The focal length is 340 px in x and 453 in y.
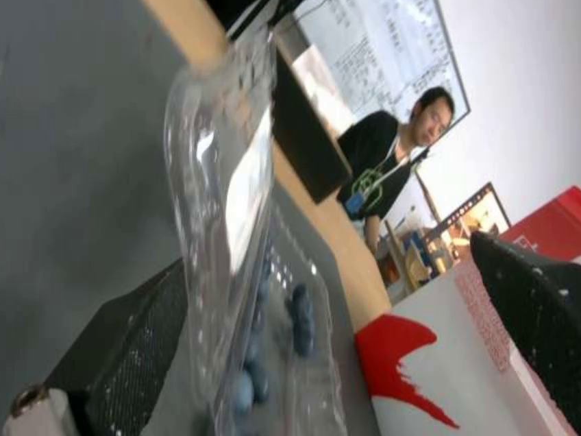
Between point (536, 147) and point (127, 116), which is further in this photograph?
point (536, 147)

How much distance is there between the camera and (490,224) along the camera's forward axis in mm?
1428

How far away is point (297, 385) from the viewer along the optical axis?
25.5 centimetres

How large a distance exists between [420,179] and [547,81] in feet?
3.814

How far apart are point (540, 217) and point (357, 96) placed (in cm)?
234.9

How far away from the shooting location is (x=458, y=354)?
34.4cm

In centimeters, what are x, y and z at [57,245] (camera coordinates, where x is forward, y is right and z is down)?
(14.8, -10.3, 0.9)

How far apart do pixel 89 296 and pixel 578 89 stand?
371.4cm

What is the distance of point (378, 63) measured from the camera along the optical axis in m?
2.467

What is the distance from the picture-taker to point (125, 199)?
0.648 ft

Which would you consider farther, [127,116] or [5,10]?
[127,116]

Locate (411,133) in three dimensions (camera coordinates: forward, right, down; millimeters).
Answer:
(1875, 681, -359)

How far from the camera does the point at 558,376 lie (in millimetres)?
78

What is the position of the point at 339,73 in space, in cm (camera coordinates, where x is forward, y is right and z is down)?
(248.3, 35.9, -80.7)

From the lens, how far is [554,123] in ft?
9.326

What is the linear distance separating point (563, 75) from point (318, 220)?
3180 mm

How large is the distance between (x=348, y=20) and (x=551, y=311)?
8.056ft

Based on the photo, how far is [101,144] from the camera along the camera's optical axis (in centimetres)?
20.0

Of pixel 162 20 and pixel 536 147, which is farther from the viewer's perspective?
pixel 536 147

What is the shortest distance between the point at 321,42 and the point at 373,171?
0.864 m

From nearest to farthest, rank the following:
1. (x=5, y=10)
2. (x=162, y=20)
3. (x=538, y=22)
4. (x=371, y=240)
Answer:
(x=5, y=10), (x=162, y=20), (x=371, y=240), (x=538, y=22)

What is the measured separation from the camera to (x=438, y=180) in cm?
301.8

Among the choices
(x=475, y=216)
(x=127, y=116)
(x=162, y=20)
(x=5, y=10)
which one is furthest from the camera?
(x=475, y=216)
